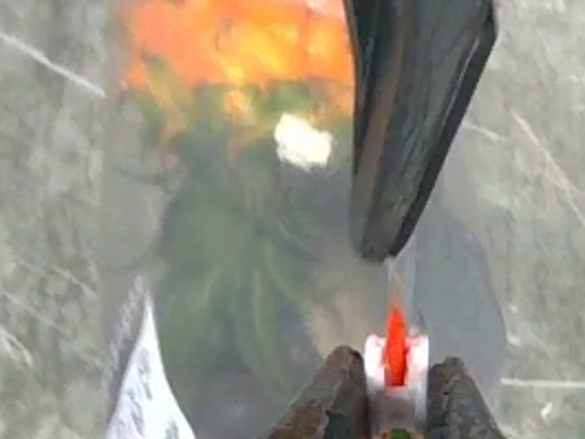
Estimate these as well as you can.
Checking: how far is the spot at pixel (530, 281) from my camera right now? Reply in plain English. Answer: 407 millimetres.
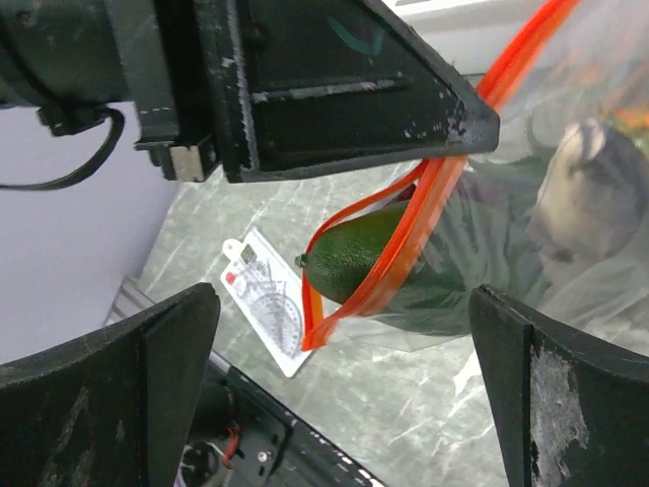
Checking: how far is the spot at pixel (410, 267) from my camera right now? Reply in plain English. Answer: 149 millimetres.
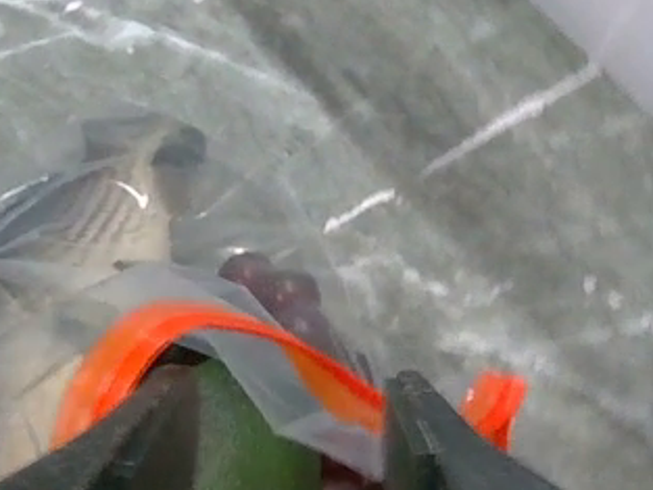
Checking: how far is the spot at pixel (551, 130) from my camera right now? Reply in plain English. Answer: 349 millimetres.
